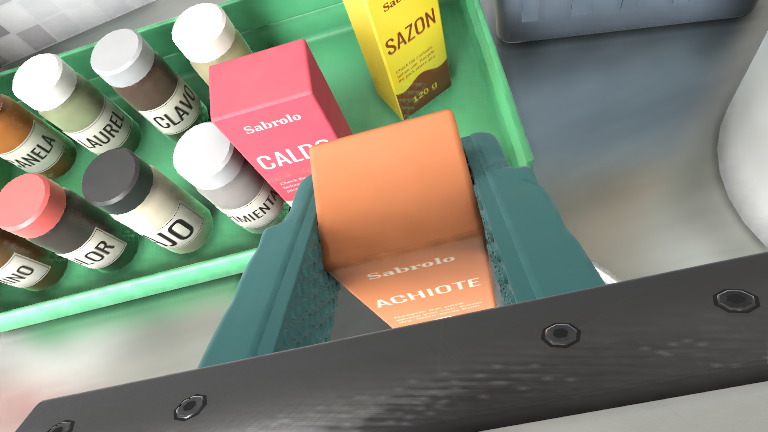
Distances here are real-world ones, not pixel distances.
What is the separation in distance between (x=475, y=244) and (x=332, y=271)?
0.039 m

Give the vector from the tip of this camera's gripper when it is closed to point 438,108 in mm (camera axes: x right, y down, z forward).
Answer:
(39, -79, 259)

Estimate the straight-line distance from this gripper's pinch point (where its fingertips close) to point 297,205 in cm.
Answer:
4.1

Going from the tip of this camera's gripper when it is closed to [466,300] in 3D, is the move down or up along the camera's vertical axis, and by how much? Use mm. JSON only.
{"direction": "down", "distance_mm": 42}

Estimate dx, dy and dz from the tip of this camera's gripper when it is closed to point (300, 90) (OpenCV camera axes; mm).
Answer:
(-52, -57, 104)

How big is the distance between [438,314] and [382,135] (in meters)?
0.086

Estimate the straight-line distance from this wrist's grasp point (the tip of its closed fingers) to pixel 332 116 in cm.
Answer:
15.7

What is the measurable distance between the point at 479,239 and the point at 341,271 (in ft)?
0.124

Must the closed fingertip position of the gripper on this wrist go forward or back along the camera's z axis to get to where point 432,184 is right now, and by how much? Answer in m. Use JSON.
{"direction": "back", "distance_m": 0.041}

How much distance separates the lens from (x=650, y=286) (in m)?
0.070

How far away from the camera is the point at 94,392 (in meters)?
0.083

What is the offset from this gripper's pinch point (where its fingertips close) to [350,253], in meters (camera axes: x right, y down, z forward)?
(-0.015, 0.021, -0.043)

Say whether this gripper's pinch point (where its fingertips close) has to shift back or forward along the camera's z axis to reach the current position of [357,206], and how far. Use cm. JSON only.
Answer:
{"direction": "back", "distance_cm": 3.9}

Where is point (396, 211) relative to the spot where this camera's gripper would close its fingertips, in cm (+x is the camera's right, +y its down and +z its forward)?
(-0.3, 0.9, -4.2)

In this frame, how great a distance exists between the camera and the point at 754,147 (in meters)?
0.322

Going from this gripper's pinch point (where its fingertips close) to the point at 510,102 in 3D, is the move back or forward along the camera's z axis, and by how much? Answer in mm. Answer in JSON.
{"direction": "forward", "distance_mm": 172}

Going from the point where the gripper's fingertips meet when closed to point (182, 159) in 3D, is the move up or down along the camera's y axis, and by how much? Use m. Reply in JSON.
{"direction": "up", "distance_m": 0.026}

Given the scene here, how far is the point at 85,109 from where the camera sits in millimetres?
435

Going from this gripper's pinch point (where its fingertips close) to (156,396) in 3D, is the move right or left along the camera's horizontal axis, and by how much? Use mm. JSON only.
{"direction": "left", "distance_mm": 40}

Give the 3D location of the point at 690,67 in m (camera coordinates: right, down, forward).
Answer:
(0.238, -0.115, 0.416)
